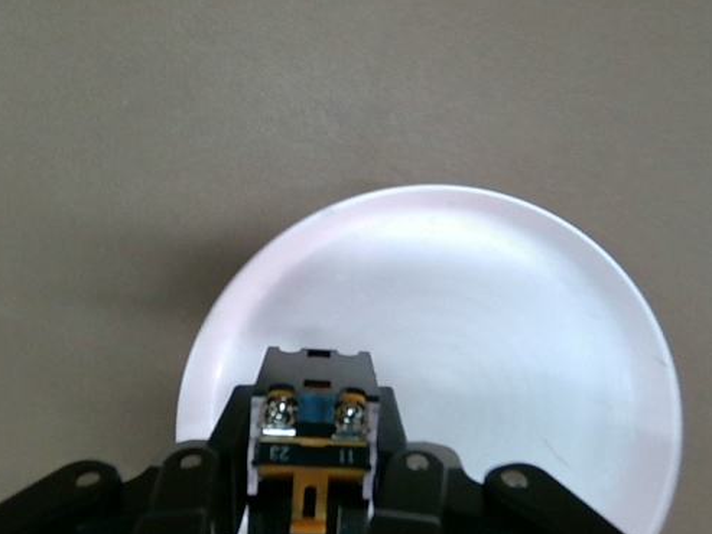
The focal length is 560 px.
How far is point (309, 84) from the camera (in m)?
0.21
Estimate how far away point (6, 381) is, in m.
0.22
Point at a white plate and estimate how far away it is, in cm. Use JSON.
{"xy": [519, 347], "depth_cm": 21.3}
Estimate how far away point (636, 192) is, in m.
0.22
